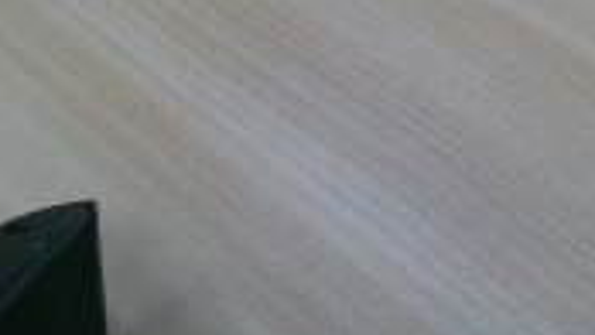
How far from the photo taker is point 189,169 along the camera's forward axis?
11.7cm

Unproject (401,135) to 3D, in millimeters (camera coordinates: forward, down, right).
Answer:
(118, -5, 17)

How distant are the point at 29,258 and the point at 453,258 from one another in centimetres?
6.1

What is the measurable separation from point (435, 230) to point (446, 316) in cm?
1.3

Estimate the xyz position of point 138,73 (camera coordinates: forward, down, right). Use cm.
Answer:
(12.7, -1.6, -2.7)

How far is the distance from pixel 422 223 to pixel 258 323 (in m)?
0.028

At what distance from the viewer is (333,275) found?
0.108m

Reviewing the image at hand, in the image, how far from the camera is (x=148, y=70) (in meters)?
0.127

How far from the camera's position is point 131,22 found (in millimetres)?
133

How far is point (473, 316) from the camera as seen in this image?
104 mm

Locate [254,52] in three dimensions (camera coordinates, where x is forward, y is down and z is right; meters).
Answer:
(0.128, -0.019, -0.007)

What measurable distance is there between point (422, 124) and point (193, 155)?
0.121 feet

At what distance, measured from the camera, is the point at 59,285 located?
75 mm

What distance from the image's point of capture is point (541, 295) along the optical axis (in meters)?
0.104

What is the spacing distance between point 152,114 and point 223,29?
2.0 cm

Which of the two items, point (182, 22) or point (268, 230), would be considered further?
point (182, 22)

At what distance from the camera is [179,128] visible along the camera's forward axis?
0.121 m

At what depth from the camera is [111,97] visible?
125 mm

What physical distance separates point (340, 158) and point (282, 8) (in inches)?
1.27
